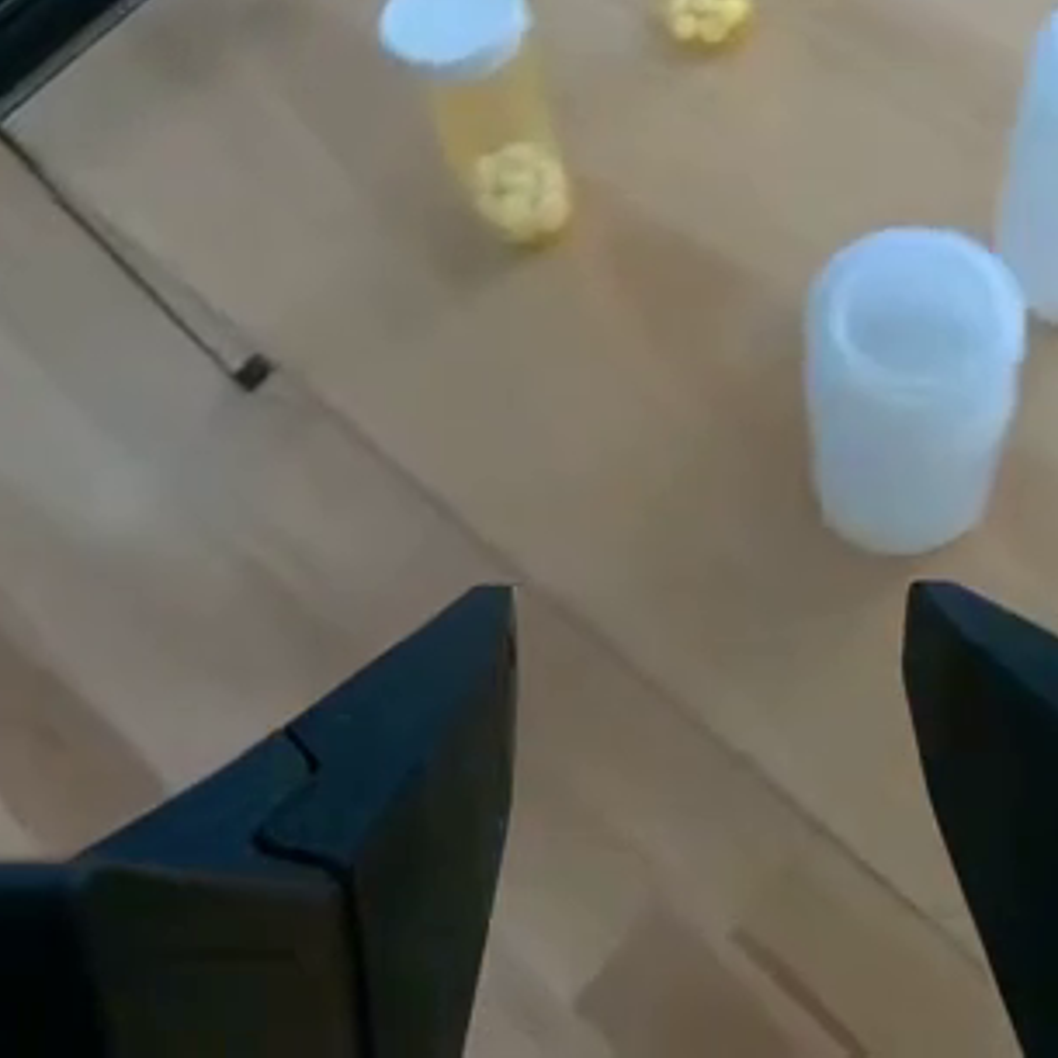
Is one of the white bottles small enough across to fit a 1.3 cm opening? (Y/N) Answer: N
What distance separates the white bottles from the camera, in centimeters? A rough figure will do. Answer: 16
